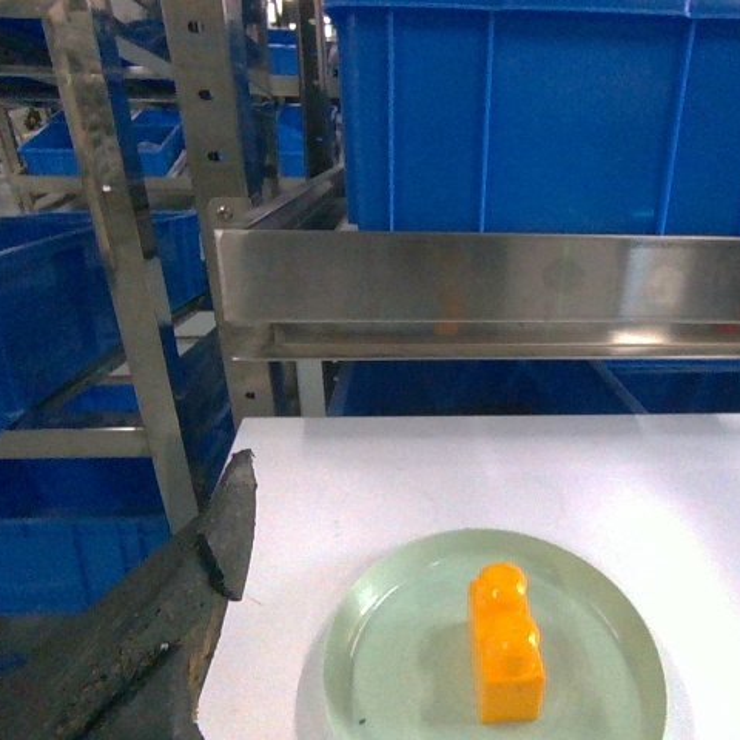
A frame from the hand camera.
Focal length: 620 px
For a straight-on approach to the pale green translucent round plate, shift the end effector 3.6 cm to the left and 24.1 cm down.
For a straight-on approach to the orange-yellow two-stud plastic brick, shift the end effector 2.3 cm to the right and 20.9 cm down.
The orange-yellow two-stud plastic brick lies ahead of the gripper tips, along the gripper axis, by 11.2 cm.
